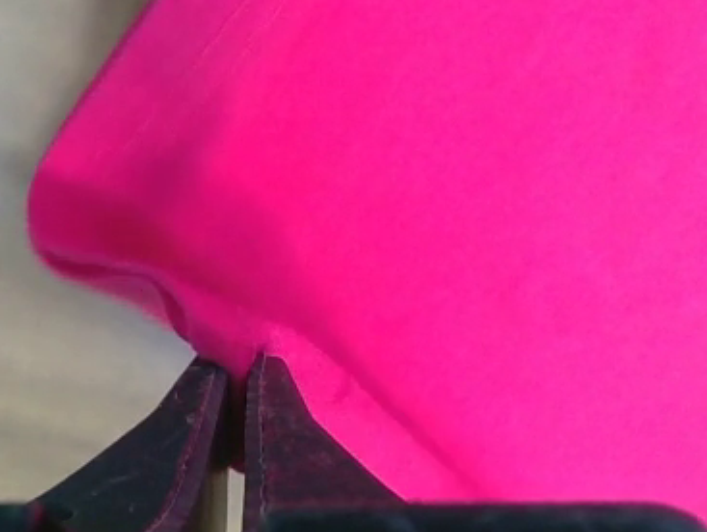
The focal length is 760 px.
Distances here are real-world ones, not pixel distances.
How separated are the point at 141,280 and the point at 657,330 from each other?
193mm

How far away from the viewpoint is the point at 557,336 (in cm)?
27.4

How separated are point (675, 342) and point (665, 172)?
0.072m

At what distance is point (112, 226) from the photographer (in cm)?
19.8

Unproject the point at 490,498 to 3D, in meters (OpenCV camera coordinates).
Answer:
(0.052, 0.090, 0.295)

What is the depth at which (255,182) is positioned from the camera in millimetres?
208

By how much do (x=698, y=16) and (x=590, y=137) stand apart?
0.046 metres

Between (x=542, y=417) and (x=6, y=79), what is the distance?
217 mm

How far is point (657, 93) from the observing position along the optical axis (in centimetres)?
24.5

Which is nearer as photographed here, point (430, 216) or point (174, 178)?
point (174, 178)

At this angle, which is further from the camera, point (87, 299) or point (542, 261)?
point (542, 261)

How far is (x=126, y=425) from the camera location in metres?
0.223

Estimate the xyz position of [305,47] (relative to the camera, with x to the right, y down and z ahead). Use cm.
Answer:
(-1.3, -5.7, 19.9)

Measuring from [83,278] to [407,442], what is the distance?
13.0cm

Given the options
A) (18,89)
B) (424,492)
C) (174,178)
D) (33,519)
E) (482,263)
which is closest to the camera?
(33,519)

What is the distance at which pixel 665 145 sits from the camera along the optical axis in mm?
256

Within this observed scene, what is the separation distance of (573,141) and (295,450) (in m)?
0.178

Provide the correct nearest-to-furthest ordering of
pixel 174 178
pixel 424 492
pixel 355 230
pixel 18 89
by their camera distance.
pixel 18 89
pixel 174 178
pixel 355 230
pixel 424 492

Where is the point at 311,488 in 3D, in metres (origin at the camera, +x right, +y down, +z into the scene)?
(-0.005, 0.024, 0.081)

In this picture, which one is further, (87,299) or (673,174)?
(673,174)

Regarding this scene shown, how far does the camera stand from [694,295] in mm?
290

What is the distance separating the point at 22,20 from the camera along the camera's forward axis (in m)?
0.166

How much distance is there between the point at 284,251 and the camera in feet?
0.725
